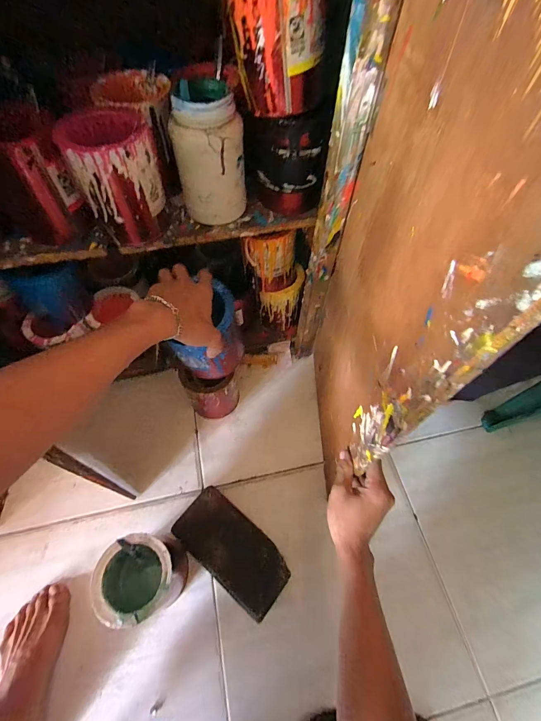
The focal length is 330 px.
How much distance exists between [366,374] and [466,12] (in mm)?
310

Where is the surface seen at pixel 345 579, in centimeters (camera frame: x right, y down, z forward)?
(9.1, 26.5, 39.3)

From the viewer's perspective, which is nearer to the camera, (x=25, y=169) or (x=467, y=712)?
(x=25, y=169)

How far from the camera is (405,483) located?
0.654 meters

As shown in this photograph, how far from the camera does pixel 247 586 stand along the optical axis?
52.4cm

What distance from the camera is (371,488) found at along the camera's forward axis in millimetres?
414

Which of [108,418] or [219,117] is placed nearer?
[219,117]

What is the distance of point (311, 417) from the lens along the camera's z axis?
73.9cm

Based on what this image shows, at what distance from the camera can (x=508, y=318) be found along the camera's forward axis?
176 mm

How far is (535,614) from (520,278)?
73.0 centimetres

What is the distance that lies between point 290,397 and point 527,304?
24.36 inches

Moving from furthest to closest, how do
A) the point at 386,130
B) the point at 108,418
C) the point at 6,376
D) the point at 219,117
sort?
the point at 108,418 → the point at 219,117 → the point at 386,130 → the point at 6,376

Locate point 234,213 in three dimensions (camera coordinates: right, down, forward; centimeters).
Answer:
(-5.7, -23.5, 52.1)

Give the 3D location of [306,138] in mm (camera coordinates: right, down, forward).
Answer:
(49, -300, 439)

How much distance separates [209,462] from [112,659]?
332 millimetres

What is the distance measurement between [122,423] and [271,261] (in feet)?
1.710

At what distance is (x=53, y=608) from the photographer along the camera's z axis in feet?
1.734

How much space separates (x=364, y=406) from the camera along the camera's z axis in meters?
0.410

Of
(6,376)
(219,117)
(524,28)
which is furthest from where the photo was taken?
(219,117)

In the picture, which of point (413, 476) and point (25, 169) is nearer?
point (25, 169)

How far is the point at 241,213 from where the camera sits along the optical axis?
20.88 inches

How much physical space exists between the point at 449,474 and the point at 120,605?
2.164ft

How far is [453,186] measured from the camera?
0.752 ft
